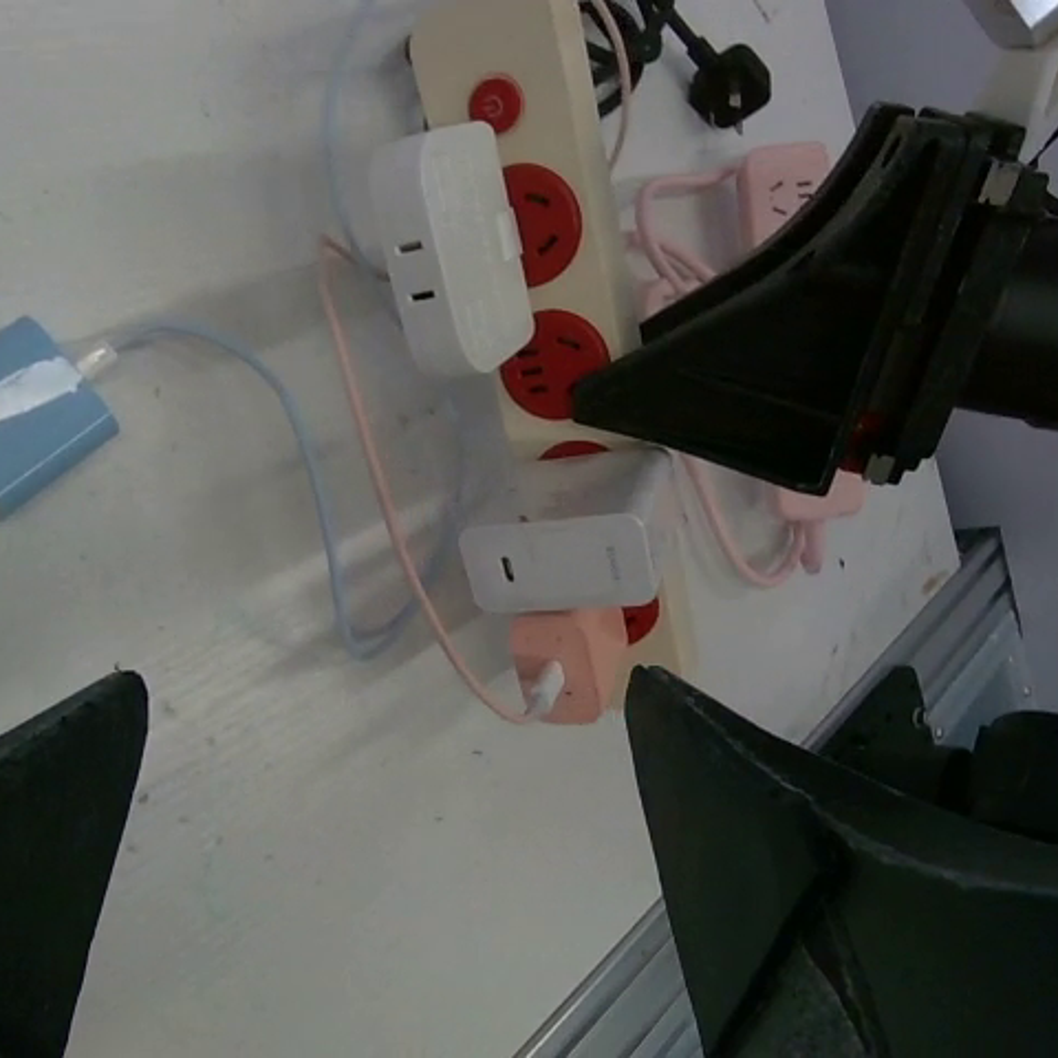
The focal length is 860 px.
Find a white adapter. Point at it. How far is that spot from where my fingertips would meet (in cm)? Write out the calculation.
Where the fingertips would meet: pixel (387, 678), depth ≈ 14.8 cm
White adapter: pixel (448, 225), depth ≈ 22.1 cm
Ahead = object depth − fingertip depth = 22.1 − 14.8 = 7.3 cm
Right of the fingertips ≈ 1.2 cm
Down from the fingertips ≈ -10.4 cm
Total distance = √(ahead² + right² + down²) = √(7.3² + 1.2² + (-10.4)²) = 12.8 cm
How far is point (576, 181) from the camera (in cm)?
24.8
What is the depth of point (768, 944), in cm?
8.9
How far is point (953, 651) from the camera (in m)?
0.64
